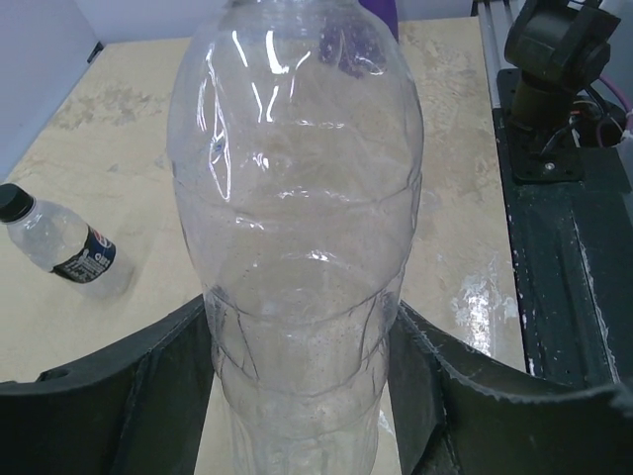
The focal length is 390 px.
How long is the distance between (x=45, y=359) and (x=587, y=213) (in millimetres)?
584

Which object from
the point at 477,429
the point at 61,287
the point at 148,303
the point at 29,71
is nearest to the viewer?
the point at 477,429

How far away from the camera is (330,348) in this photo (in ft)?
0.408

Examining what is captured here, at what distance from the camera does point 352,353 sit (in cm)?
13.0

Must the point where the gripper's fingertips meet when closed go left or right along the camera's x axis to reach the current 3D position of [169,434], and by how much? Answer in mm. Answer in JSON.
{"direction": "left", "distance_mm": 30}

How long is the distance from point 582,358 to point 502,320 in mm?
66

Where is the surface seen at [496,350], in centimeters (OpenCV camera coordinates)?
(15.3, 9.7, 33.8)

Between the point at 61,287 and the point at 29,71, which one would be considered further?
the point at 29,71

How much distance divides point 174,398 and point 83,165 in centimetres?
58.3

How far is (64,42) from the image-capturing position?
709 mm

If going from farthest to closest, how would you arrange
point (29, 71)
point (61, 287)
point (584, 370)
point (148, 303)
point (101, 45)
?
point (101, 45) → point (29, 71) → point (61, 287) → point (148, 303) → point (584, 370)

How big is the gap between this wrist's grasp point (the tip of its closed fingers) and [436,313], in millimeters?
250

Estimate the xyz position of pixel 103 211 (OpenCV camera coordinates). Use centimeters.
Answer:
(-29.1, -3.9, 50.7)

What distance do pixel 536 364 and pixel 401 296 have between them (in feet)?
0.422

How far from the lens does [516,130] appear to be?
46.0cm

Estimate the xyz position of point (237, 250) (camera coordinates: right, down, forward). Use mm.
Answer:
(-25, 3, 115)

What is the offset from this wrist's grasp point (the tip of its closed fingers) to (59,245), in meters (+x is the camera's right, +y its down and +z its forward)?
(-0.233, -0.020, 0.201)

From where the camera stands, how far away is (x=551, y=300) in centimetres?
35.1

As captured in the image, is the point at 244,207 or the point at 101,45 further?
the point at 101,45

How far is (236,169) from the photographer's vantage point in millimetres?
113

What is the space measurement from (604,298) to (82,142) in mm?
710

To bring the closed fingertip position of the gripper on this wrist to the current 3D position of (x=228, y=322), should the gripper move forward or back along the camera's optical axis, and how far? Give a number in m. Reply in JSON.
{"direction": "back", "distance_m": 0.025}

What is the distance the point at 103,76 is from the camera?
697mm

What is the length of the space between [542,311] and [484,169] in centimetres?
18.0

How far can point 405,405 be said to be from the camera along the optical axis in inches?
4.35

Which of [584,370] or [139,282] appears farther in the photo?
[139,282]

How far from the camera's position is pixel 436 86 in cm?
54.1
